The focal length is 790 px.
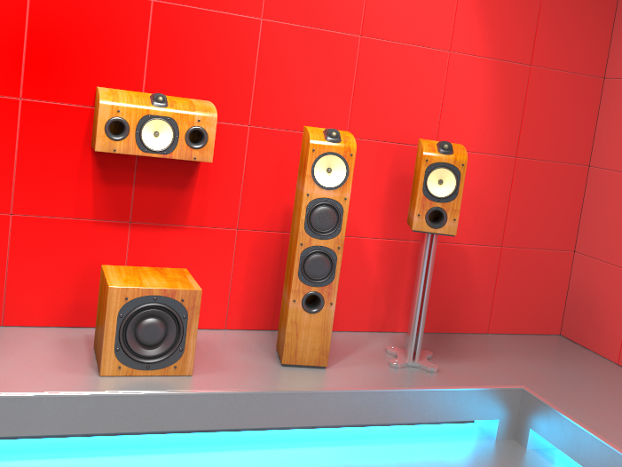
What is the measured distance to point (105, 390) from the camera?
2986 mm

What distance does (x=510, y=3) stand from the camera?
4.04 m

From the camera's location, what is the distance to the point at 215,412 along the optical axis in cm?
310

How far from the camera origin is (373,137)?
3.94 metres

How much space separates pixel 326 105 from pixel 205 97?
60 centimetres

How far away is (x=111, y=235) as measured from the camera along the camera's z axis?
362 centimetres

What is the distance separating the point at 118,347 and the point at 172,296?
0.28m

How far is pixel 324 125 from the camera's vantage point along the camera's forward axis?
3.84 metres

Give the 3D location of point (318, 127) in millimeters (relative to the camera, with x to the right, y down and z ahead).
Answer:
(40, -519, 3836)

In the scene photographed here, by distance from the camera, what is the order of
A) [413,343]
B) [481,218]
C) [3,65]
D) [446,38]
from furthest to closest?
[481,218] → [446,38] → [413,343] → [3,65]

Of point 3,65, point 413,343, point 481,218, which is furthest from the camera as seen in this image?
point 481,218

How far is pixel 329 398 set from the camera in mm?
3252

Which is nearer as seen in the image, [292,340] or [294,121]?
[292,340]

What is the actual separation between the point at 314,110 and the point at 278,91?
206 millimetres

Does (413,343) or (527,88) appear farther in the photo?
(527,88)

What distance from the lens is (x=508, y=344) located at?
4231 mm

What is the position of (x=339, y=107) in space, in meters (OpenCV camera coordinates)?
(0.14, -0.62, 3.85)

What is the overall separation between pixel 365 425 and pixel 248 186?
48.6 inches

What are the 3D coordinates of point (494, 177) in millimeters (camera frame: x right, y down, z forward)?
(996, -305, 4213)

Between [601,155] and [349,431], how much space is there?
2.12 m

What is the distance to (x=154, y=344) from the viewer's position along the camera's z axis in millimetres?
3159

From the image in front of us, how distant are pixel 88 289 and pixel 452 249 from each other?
6.13ft

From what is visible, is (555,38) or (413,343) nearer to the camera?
(413,343)
